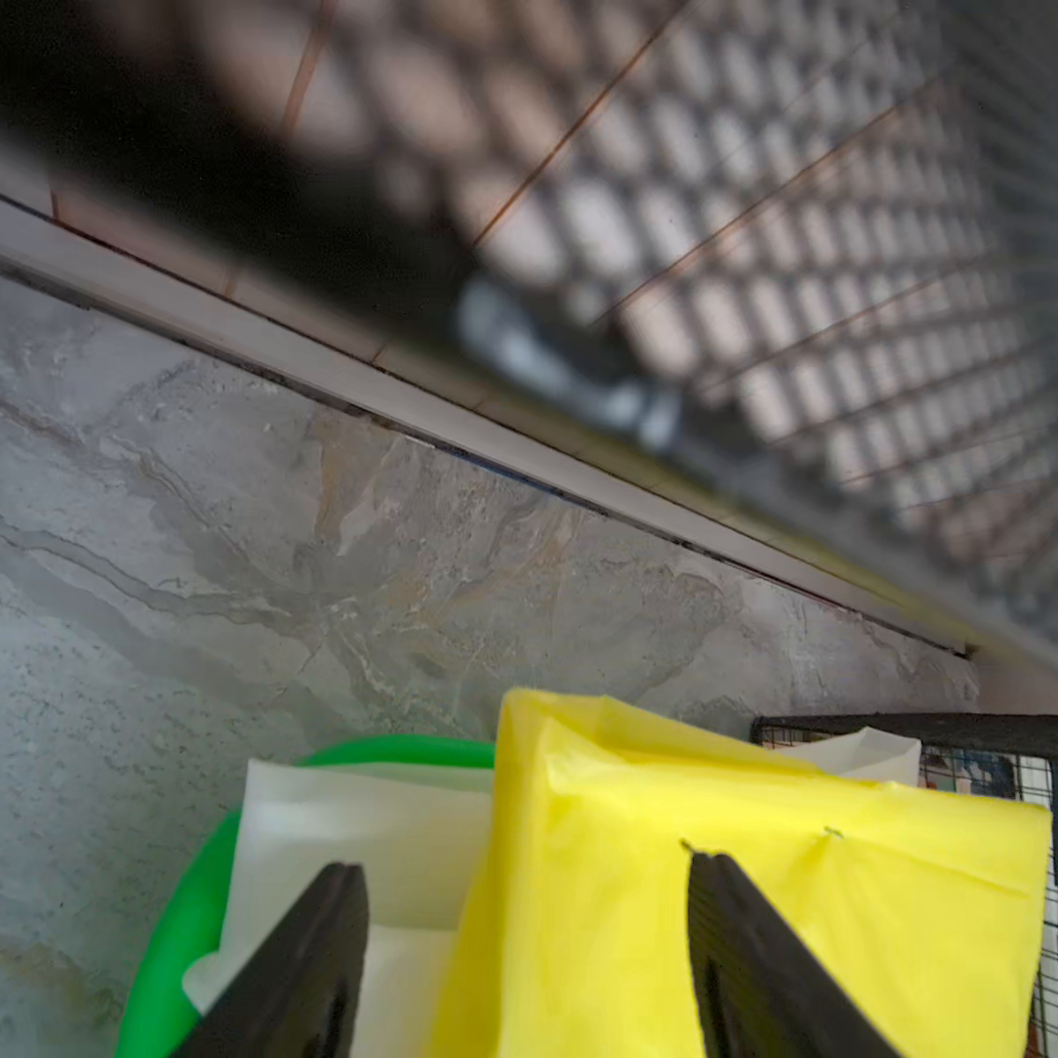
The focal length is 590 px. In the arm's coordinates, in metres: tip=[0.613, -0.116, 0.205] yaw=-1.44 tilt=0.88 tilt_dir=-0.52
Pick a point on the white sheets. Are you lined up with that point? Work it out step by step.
White sheets: at (355, 823)
Going straight down, the gripper lands at: (369, 794)
Error right in the picture ~ -0.004 m
Error up in the picture ~ -0.007 m
Picture right, in the arm's axes = (cos(yaw), sin(yaw)) = (cos(-1.44), sin(-1.44)) = (0.130, -0.991)
Picture up, in the arm's axes = (-sin(yaw), cos(yaw)) = (0.991, 0.130)
Move = error right * picture right + error up * picture up = -0.004 * (0.130, -0.991) + (-0.007) * (0.991, 0.130) = (-0.007, 0.003) m
New position = tip + move = (0.613, -0.116) + (-0.007, 0.003) = (0.606, -0.113) m
Length of the move = sqrt((-0.007)**2 + 0.003**2) = 0.008 m
Lined up (within 0.02 m)? 0.008 < 0.02, so yes
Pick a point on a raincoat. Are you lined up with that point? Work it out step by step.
Raincoat: at (878, 935)
Going straight down, the gripper lands at: (369, 794)
Error right in the picture ~ 0.163 m
Error up in the picture ~ -0.056 m
Picture right, in the arm's axes = (cos(yaw), sin(yaw)) = (cos(-1.44), sin(-1.44)) = (0.130, -0.991)
Picture up, in the arm's axes = (-sin(yaw), cos(yaw)) = (0.991, 0.130)
Move = error right * picture right + error up * picture up = 0.163 * (0.130, -0.991) + (-0.056) * (0.991, 0.130) = (-0.034, -0.169) m
New position = tip + move = (0.613, -0.116) + (-0.034, -0.169) = (0.579, -0.285) m
Length of the move = sqrt((-0.034)**2 + (-0.169)**2) = 0.172 m
Lined up (within 0.02 m)? 0.172 >= 0.02, so no
